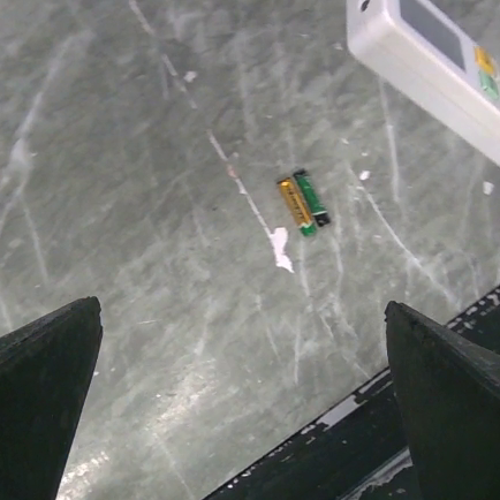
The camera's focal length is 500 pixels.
Q1. How much farther forward along the tool axis is the white remote control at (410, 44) than the fingertips? Tell me briefly.
A1. Roughly 0.08m.

Q2. The white remote control, relative to the gripper: left side or right side? Tell me briefly.
A2. Pretty sure it's right.

